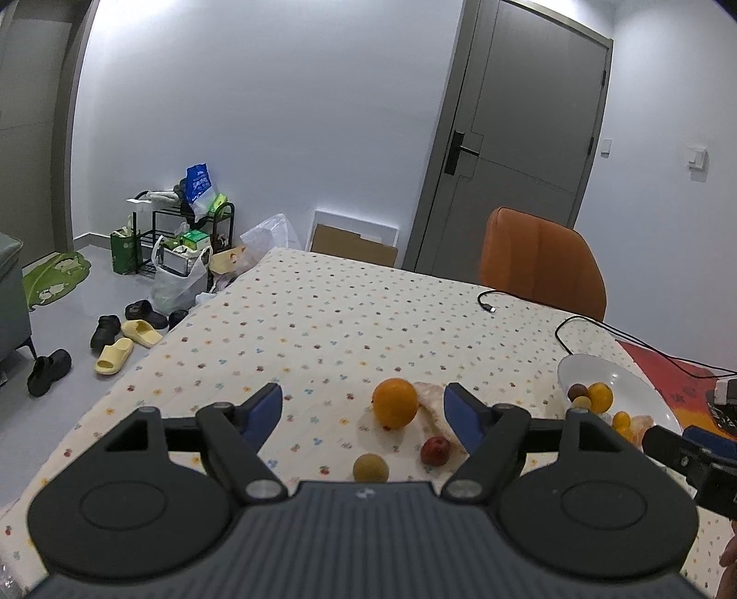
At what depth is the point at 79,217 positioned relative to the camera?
185.9 centimetres

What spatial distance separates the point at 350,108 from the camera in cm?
156.7

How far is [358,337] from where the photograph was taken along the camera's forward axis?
0.411 metres

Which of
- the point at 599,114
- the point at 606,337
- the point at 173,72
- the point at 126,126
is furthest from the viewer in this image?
the point at 126,126

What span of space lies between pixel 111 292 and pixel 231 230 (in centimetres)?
84.3

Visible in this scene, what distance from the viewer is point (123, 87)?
59.61 inches

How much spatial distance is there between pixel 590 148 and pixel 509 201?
0.619 metres

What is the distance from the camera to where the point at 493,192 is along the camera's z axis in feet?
5.490

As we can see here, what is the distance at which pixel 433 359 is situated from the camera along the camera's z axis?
1.316 ft

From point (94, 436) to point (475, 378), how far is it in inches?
15.34

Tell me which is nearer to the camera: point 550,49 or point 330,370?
point 330,370

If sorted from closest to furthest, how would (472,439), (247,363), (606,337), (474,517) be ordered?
(474,517)
(472,439)
(247,363)
(606,337)

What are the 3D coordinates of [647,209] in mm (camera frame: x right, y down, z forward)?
(1188, -414, 1040)

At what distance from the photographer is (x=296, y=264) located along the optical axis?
1.874 feet

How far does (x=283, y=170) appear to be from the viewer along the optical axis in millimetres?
1733

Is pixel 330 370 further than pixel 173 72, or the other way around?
pixel 173 72

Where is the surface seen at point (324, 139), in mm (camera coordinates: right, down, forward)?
(-220, -884, 1647)

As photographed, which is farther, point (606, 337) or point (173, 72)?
point (173, 72)

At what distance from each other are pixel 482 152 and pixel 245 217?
136.3 cm

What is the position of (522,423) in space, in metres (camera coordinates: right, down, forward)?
(0.046, 0.034, 0.089)

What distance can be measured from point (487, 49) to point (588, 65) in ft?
2.070

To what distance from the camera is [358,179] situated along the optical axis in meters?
1.726

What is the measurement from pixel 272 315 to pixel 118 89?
2.446m
